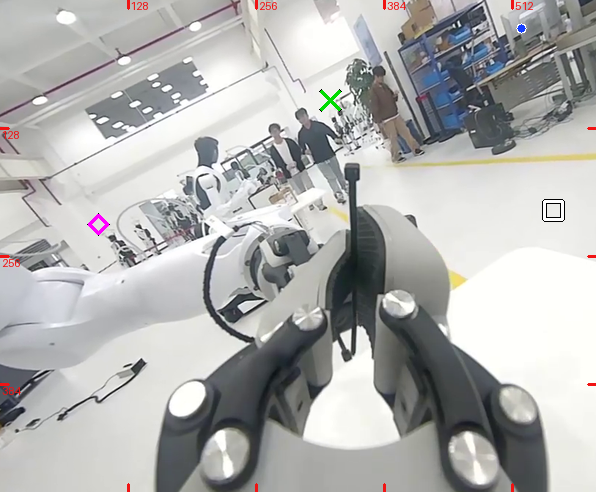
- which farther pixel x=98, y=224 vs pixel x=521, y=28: pixel x=98, y=224
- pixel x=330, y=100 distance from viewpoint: 6.51 m
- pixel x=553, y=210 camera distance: 1.75 m
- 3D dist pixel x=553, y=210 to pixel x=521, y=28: 2.58 m
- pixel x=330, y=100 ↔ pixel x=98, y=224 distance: 5.15 m
